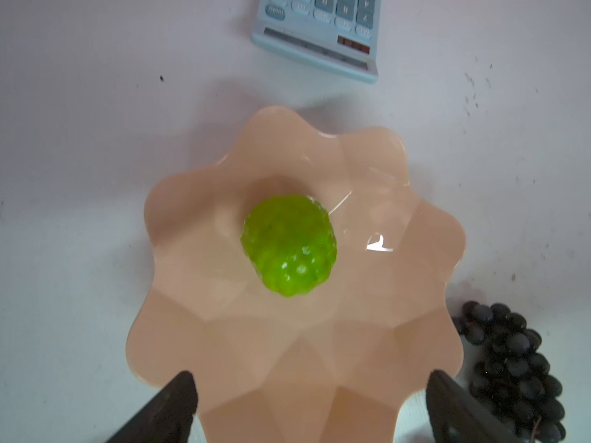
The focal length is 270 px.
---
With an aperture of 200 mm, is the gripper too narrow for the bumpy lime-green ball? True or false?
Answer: False
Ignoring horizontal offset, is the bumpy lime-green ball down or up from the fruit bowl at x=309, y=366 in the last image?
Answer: up
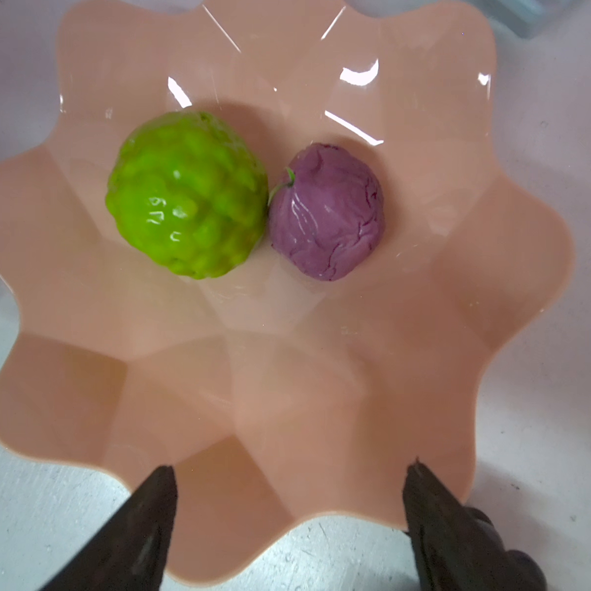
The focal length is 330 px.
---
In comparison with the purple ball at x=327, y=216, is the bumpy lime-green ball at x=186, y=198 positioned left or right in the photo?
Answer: left
